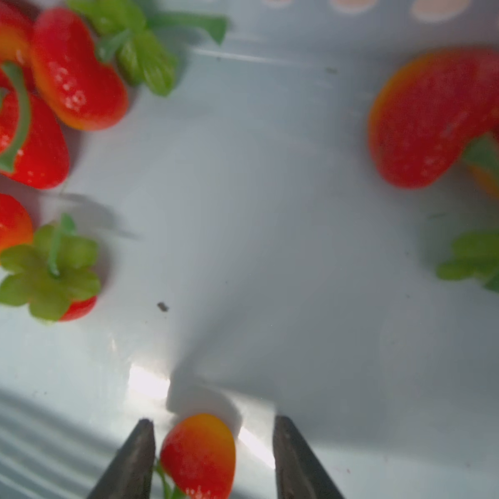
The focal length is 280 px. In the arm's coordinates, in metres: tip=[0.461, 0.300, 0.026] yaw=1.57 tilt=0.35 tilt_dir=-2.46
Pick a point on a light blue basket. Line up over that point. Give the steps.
Light blue basket: at (243, 215)
Going straight down, the gripper lands at: (219, 413)
Gap right in the image ≈ 0.007 m
Gap up in the image ≈ 0.064 m
Image right, in the arm's axes = (cos(yaw), sin(yaw)) = (cos(1.57), sin(1.57)) = (0.001, 1.000)
Image up, in the arm's axes = (-sin(yaw), cos(yaw)) = (-1.000, 0.001)
Move = gap right * image right + gap up * image up = 0.007 * (0.001, 1.000) + 0.064 * (-1.000, 0.001) = (-0.064, 0.007) m
New position = tip + move = (0.461, 0.300) + (-0.064, 0.007) = (0.397, 0.307) m
Length of the move = sqrt((-0.064)^2 + 0.007^2) = 0.064 m
Already lined up (within 0.02 m)? 0.064 >= 0.02, so no
